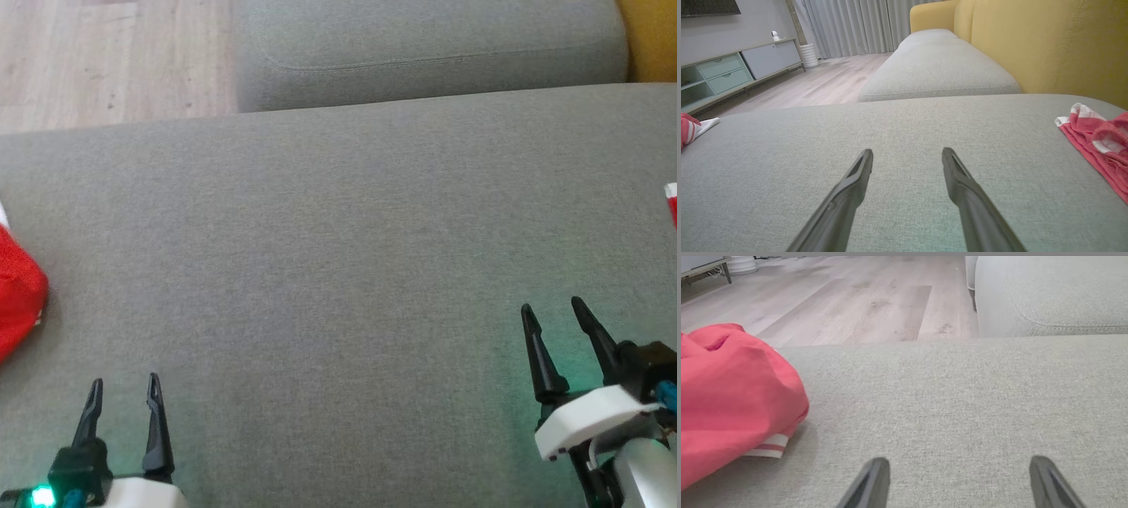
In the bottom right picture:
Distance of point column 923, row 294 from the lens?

2.208m.

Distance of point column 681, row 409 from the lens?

0.199m.

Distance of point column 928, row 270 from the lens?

2.861m.

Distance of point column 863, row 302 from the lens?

2.103m.

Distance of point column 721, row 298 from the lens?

2.421m.

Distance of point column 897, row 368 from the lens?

0.343m.

